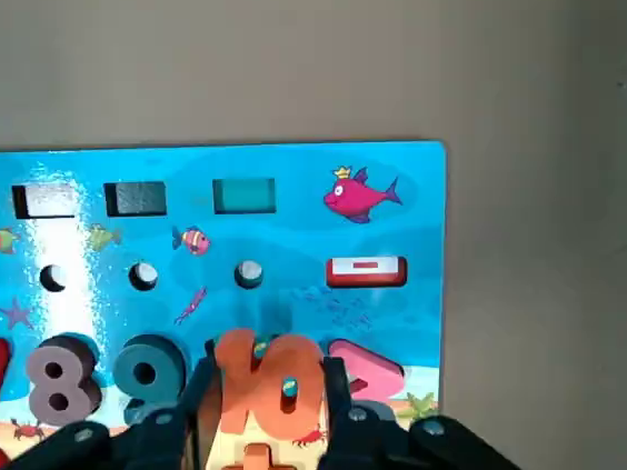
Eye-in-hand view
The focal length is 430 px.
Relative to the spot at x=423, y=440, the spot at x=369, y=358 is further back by 8.5 centimeters.
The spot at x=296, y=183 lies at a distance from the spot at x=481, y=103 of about 8.2 centimeters.
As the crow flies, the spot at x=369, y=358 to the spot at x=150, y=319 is 9.7 centimeters.
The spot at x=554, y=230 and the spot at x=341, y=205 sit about 9.1 centimeters from each other.
